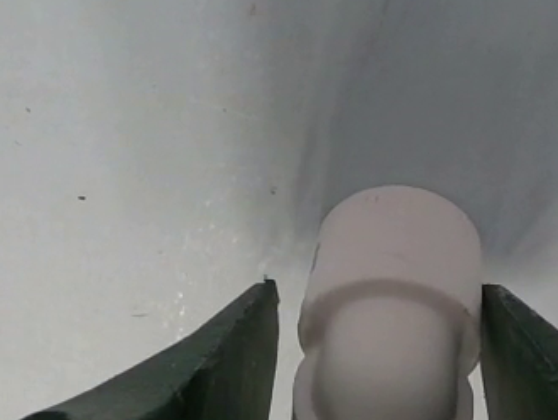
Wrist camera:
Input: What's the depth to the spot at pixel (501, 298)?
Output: Roughly 12.2 centimeters.
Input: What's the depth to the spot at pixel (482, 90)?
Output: Roughly 12.4 centimeters.
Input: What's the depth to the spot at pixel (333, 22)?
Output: Roughly 12.3 centimeters.
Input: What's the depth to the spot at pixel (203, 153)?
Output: Roughly 14.7 centimeters.
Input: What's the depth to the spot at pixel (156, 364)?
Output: Roughly 10.0 centimeters.
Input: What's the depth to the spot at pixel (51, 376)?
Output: Roughly 21.3 centimeters.
